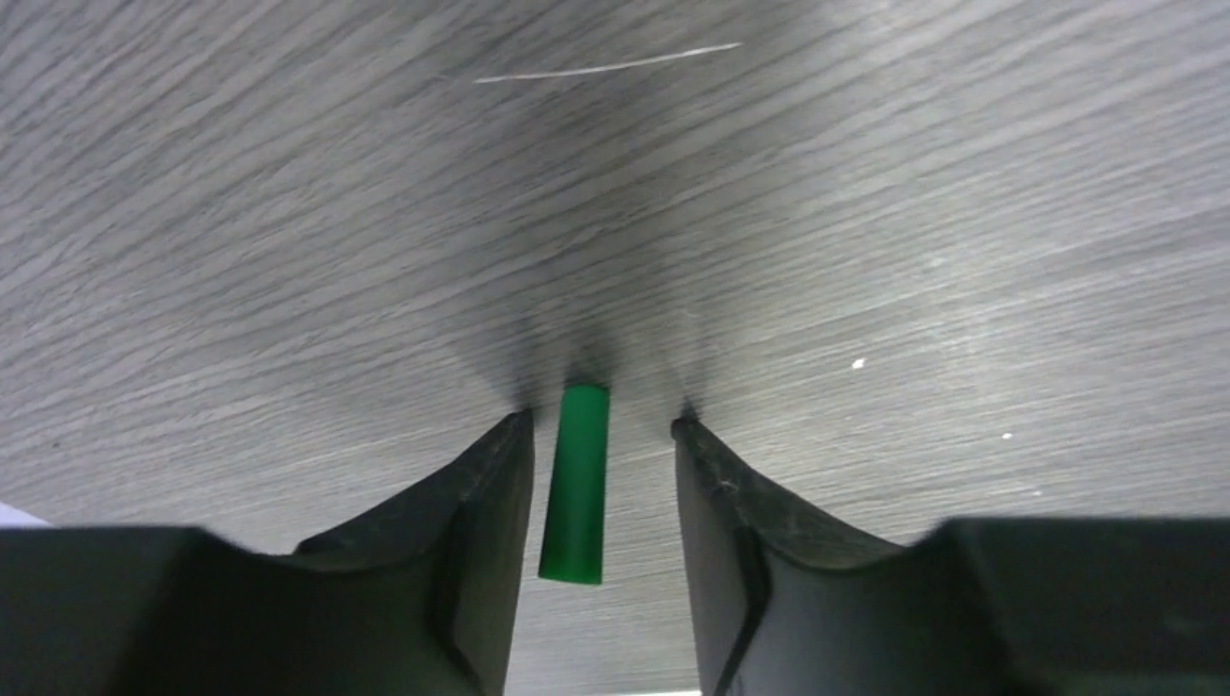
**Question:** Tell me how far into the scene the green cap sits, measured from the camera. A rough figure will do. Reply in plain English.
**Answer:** From the viewpoint of this photo, the green cap is 5 in away.

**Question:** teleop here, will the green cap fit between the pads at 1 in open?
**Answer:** yes

